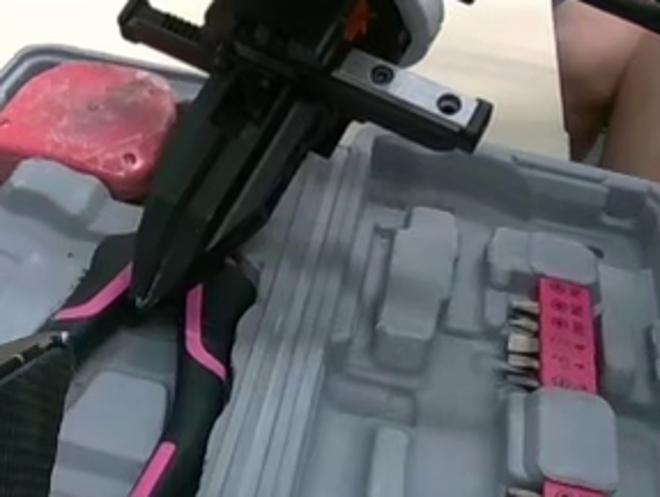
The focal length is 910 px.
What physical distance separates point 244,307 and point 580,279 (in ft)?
0.339

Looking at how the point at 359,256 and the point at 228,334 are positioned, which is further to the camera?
the point at 359,256

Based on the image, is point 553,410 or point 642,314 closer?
point 553,410

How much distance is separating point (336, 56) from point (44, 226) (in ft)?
0.349

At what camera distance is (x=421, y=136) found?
23.1cm

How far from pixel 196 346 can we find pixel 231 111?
0.064 m

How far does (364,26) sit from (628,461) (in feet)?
0.438

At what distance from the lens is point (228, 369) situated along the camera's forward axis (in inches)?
9.24

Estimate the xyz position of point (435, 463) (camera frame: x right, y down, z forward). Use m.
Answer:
(0.026, 0.055, 0.231)

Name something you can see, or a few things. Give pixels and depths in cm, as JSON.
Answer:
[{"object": "red tape measure", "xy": [83, 125], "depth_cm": 29.9}]

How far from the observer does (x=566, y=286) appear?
0.909 ft

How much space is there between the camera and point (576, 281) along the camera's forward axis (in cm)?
27.8

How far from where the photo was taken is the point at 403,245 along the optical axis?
0.922ft

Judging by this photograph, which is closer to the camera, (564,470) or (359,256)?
(564,470)

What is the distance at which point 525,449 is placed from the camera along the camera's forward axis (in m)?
0.230

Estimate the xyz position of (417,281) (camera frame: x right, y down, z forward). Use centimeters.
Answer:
(2.5, 1.0, 26.9)

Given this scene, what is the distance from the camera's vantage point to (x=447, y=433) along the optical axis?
238mm

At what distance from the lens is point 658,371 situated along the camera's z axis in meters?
0.258
